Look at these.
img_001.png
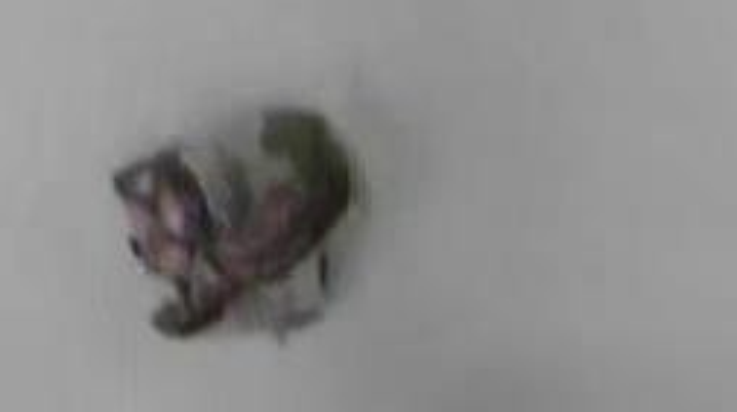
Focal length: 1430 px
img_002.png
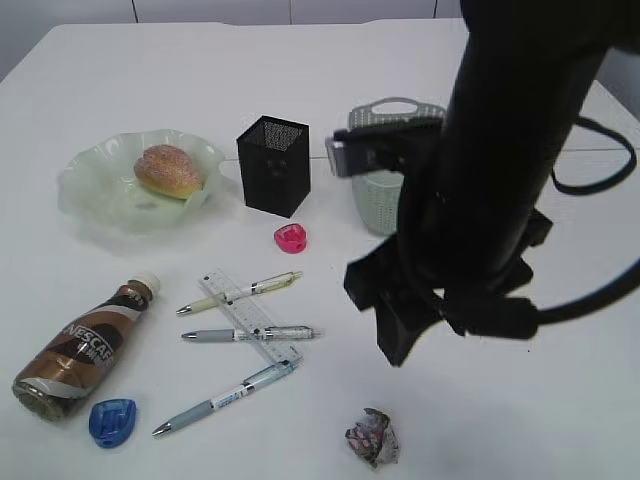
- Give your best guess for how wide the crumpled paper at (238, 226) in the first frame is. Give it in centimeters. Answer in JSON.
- {"value_cm": 4.3}
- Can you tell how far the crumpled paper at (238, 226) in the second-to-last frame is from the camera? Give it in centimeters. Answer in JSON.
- {"value_cm": 25.7}
